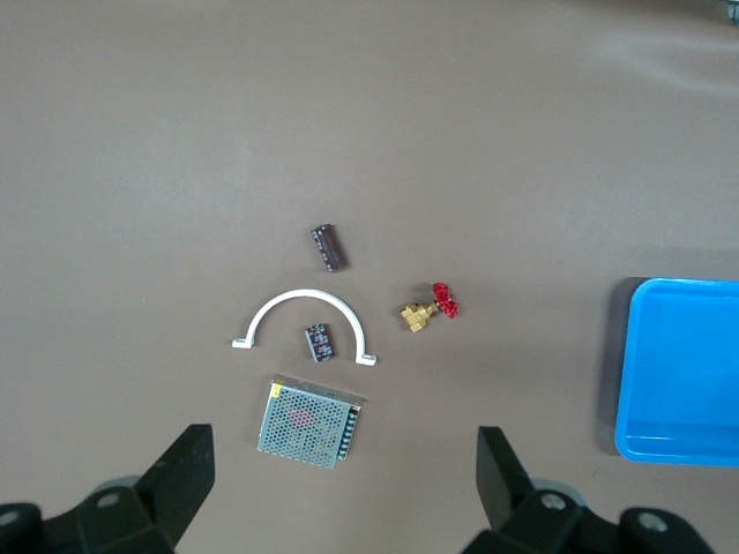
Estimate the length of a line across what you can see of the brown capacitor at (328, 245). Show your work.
Actual size ≈ 6.7 cm
Endpoints: (320, 225), (340, 271)
Size in the image = √((340 - 320)² + (271 - 225)²) = 50 px
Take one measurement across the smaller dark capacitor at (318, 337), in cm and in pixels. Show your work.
Actual size ≈ 5.1 cm
Endpoints: (315, 324), (324, 360)
Size in the image = √((324 - 315)² + (360 - 324)²) = 37 px
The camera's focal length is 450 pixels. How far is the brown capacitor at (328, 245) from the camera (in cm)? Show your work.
Depth = focal length · actual size / size in the image = 450 · 6.7 / 50 = 60.3 cm
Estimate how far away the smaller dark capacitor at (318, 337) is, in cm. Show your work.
Depth = focal length · actual size / size in the image = 450 · 5.1 / 37 = 62.0 cm
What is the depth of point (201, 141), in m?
0.611
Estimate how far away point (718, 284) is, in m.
0.608
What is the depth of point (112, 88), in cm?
60.3
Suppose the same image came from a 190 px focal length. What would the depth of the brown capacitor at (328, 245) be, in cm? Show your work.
Depth = focal length · actual size / size in the image = 190 · 6.7 / 50 = 25.5 cm
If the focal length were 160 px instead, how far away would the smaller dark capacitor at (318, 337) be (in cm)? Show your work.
Depth = focal length · actual size / size in the image = 160 · 5.1 / 37 = 22.1 cm
